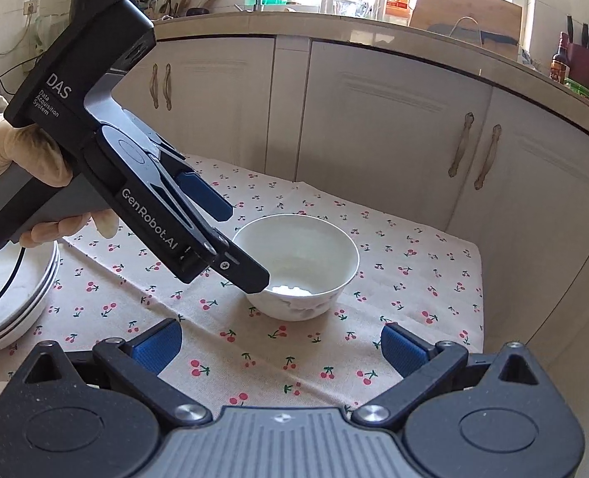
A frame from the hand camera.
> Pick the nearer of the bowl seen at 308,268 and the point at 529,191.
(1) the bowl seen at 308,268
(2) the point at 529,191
(1) the bowl seen at 308,268
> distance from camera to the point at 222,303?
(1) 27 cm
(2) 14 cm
(1) 27 cm
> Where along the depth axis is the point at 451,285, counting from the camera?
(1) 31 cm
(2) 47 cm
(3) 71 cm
(1) 31 cm
